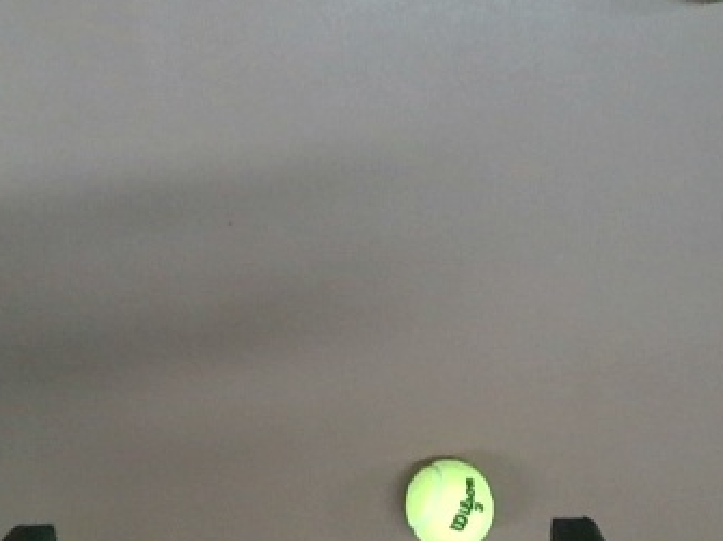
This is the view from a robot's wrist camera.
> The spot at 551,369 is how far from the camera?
I'd estimate 66.2 cm.
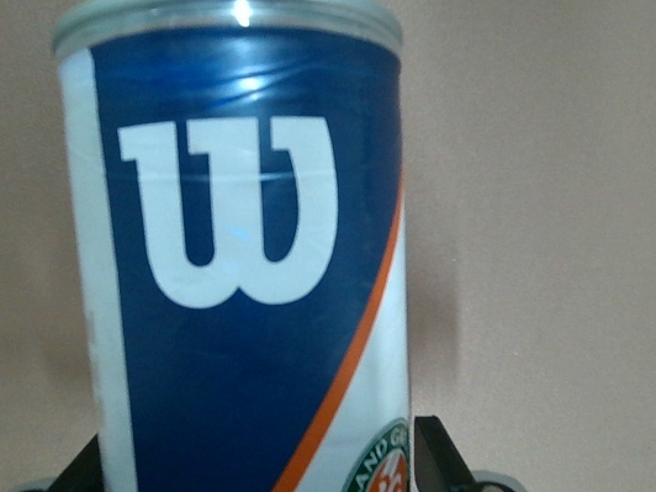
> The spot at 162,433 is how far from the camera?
I'd estimate 9.2 cm.
